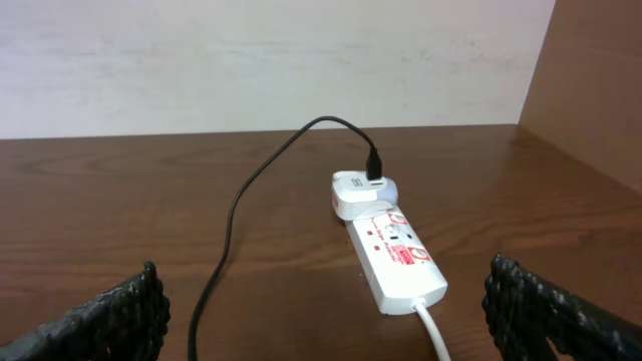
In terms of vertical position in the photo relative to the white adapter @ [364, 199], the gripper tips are further down.
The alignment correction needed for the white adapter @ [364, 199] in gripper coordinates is 4.7 centimetres right and 9.0 centimetres down.
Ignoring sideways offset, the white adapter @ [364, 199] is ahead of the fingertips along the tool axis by 23.1 centimetres.
